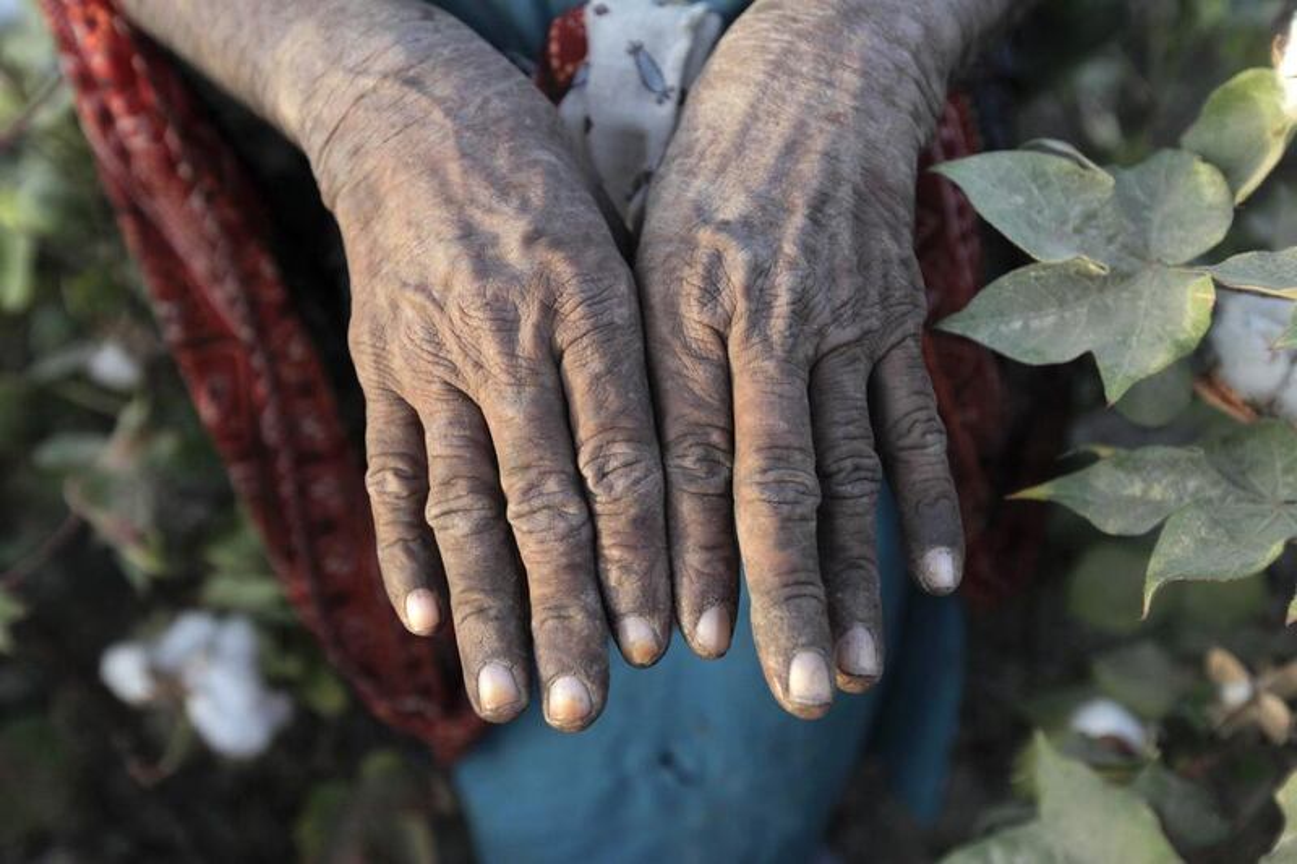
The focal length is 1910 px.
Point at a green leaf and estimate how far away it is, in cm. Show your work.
Location: (1100, 205)
Edge pixels: (934, 169), (1232, 218)
Apparent size = √((1232 − 934)² + (218 − 169)²) = 302 px
Real size ≈ 8.0 cm
Depth = focal length × real size ÷ apparent size = 1910 × 8.0 ÷ 302 = 50.6 cm
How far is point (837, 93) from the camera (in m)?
0.54
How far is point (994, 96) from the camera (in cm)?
67.9
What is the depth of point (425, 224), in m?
0.52
